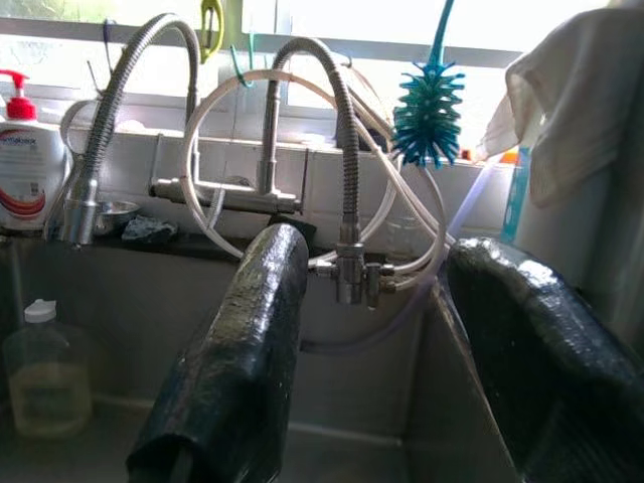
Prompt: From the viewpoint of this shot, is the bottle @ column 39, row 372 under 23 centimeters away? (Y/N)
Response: N.

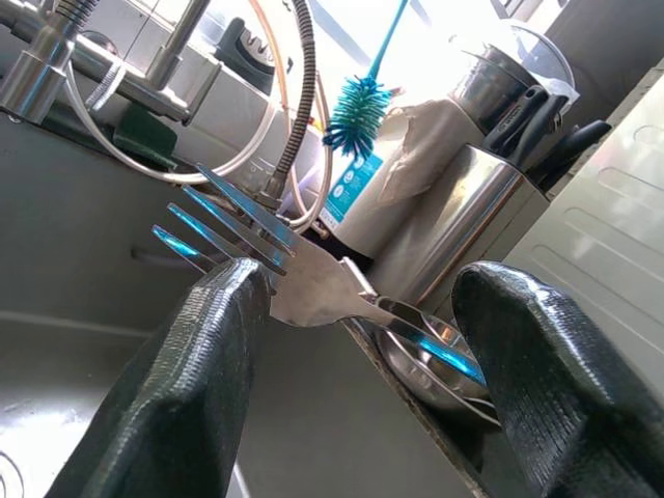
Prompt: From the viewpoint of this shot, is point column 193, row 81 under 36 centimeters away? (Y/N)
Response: N.

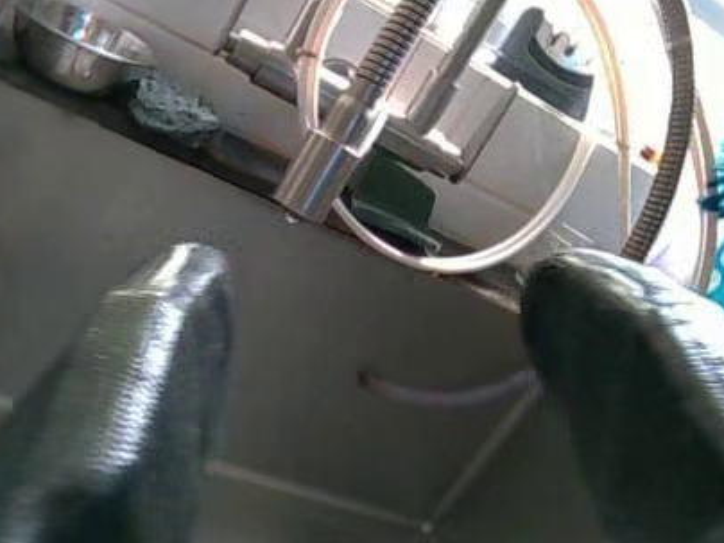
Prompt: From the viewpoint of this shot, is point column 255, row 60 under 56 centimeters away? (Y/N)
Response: Y.

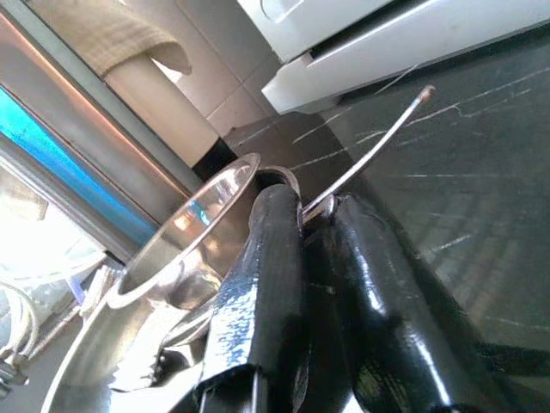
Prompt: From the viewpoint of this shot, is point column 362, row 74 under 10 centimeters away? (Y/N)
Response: N.

